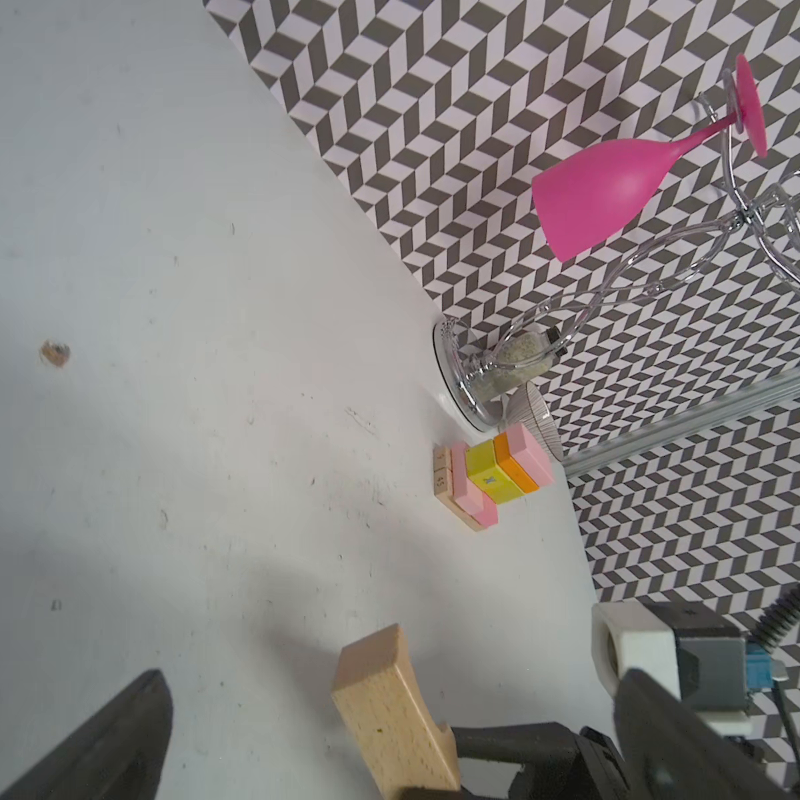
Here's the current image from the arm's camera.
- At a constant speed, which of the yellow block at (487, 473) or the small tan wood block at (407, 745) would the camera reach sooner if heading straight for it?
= the small tan wood block
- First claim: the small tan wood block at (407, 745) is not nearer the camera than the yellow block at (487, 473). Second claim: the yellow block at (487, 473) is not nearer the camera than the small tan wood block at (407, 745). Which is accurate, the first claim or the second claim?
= the second claim
